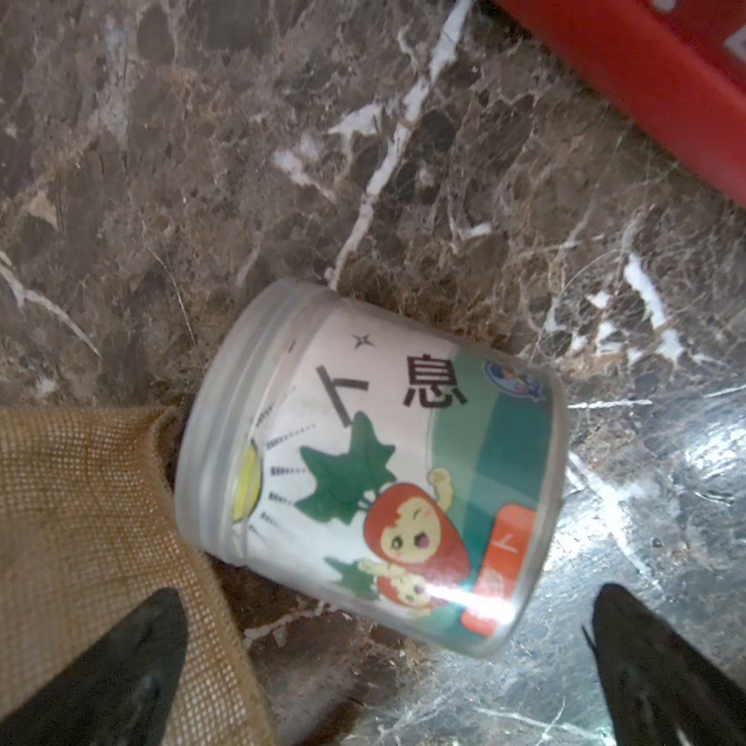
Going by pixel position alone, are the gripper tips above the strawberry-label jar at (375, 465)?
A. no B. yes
A
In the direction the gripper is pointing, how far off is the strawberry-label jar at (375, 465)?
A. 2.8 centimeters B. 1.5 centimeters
B
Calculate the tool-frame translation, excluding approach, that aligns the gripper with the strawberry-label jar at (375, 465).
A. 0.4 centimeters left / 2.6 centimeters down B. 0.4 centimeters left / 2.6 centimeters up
B
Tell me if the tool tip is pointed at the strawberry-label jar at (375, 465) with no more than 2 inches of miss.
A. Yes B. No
A
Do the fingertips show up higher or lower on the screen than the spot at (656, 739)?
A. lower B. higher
B
